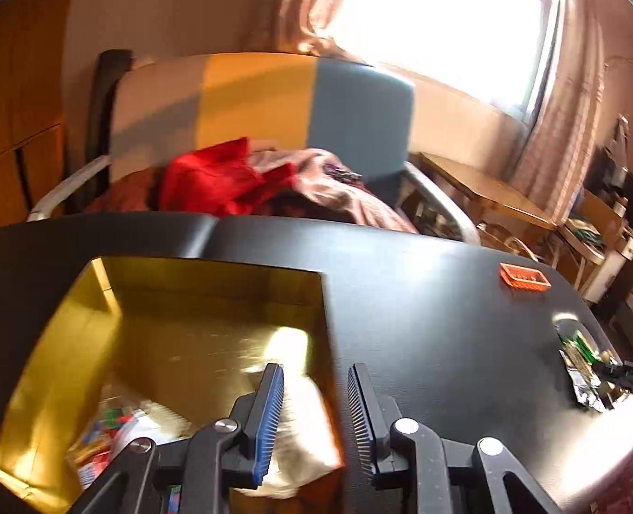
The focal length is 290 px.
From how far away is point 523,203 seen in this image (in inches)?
39.68

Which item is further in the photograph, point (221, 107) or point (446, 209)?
point (221, 107)

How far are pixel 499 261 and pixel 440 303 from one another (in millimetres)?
274

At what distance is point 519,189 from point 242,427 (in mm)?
1770

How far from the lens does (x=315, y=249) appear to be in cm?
44.4

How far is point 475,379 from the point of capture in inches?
10.91

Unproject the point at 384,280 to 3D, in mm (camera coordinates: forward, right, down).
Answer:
(406, 99, 33)

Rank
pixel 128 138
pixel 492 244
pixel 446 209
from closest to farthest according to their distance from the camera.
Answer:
pixel 446 209 < pixel 128 138 < pixel 492 244

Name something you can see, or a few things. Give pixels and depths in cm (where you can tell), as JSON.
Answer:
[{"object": "pale crinkled bag", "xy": [302, 436]}, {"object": "gold container", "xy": [209, 287], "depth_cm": 30.5}]

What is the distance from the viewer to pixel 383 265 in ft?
1.437

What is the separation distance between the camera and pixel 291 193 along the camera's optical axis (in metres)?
0.644

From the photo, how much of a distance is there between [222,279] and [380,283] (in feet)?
0.718

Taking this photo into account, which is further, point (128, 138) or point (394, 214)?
point (128, 138)

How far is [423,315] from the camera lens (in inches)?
14.05

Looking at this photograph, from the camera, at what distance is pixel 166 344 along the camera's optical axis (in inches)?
10.02

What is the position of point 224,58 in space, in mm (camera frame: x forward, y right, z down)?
(794, -315, -715)

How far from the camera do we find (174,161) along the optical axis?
0.726m

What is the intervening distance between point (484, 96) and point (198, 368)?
1.695m
